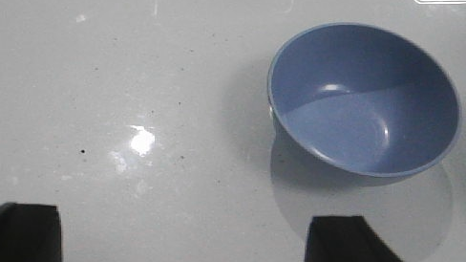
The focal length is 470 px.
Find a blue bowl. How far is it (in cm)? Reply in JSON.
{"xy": [359, 96], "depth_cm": 39.2}
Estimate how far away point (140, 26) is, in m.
0.438
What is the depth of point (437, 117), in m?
0.340
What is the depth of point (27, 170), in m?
0.356
